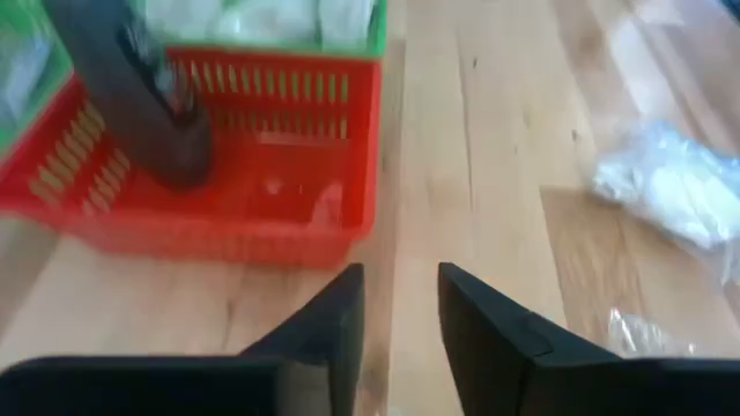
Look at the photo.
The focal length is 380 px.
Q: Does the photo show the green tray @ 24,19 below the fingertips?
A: No
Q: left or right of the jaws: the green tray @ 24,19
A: Left
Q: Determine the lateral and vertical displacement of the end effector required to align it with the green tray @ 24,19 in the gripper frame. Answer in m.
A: 0.256 metres to the left; 0.093 metres up
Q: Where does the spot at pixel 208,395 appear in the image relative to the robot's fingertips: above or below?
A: Below
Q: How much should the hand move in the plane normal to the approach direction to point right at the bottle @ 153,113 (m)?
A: 0.108 metres to the left; 0.040 metres up
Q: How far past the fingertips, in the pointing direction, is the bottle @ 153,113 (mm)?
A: 74 millimetres
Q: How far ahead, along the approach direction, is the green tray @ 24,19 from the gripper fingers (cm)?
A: 19.5 centimetres
